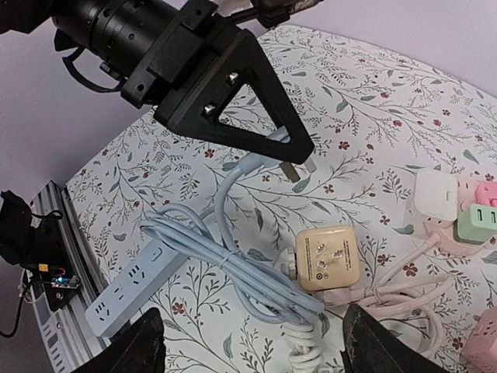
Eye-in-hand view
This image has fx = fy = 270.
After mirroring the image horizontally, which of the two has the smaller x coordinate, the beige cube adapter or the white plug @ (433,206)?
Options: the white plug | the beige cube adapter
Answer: the white plug
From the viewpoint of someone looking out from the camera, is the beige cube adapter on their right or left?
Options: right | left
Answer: right
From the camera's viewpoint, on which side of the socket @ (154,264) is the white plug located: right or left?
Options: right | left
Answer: right
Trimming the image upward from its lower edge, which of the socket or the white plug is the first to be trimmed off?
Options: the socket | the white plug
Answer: the socket
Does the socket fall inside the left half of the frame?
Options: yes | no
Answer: yes
